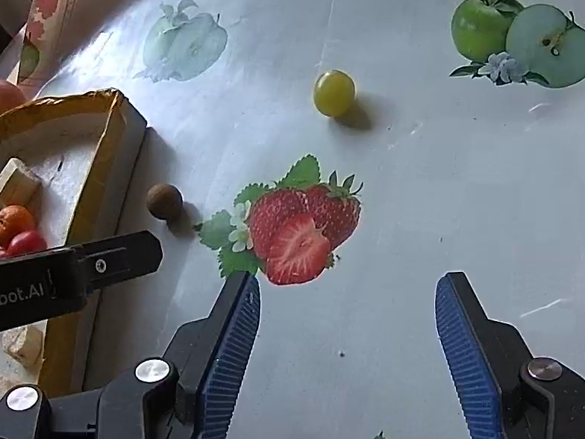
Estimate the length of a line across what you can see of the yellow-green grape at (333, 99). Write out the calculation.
Real span: about 2.7 cm
Edge pixels: (333, 70), (333, 117)
Apparent span = 117 - 70 = 47 px
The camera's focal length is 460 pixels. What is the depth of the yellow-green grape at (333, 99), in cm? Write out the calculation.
Distance = focal length * real span / apparent span = 460 * 2.7 / 47 = 26.4 cm
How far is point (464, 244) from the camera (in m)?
0.20
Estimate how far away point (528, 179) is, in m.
0.21
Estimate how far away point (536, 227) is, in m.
0.20
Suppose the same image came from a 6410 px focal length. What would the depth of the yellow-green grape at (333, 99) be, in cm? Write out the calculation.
Distance = focal length * real span / apparent span = 6410 * 2.7 / 47 = 368.2 cm
